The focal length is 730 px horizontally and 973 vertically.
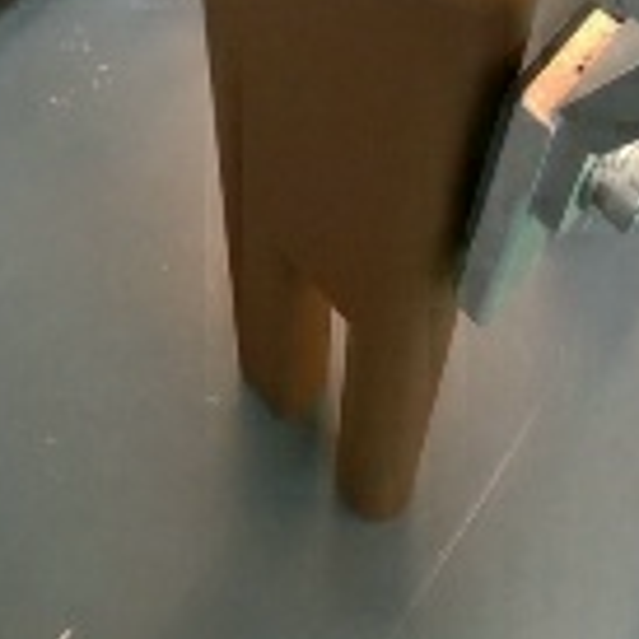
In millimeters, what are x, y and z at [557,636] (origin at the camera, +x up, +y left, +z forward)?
(-66, -66, 214)

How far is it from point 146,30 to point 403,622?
0.207 meters

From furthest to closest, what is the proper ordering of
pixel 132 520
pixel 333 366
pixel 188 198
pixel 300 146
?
pixel 188 198 → pixel 333 366 → pixel 132 520 → pixel 300 146

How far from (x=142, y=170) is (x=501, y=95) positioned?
0.188m

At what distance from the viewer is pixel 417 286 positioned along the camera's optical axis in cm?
14.2

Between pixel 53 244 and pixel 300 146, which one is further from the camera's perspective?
pixel 53 244

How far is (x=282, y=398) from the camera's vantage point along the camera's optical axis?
22.8 cm

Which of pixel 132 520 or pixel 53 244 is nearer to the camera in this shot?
pixel 132 520

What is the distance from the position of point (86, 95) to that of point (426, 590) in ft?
0.630

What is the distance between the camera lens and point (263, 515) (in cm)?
22.4

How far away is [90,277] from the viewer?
0.836 feet

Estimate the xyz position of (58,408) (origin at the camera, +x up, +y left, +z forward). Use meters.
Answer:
(-0.022, 0.085, 0.235)

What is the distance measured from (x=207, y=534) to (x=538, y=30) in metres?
0.200

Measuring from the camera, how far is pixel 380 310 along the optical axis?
0.495ft

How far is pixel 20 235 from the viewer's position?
0.855ft

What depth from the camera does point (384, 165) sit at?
0.409ft

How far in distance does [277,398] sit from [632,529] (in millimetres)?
109

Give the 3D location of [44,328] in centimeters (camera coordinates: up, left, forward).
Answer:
(-0.2, 9.5, 24.6)

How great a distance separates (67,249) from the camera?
0.259 meters

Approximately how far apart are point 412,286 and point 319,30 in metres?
0.042

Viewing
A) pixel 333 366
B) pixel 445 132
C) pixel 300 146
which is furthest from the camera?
pixel 333 366

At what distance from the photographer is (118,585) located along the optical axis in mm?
214

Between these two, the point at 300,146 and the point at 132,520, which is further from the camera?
the point at 132,520
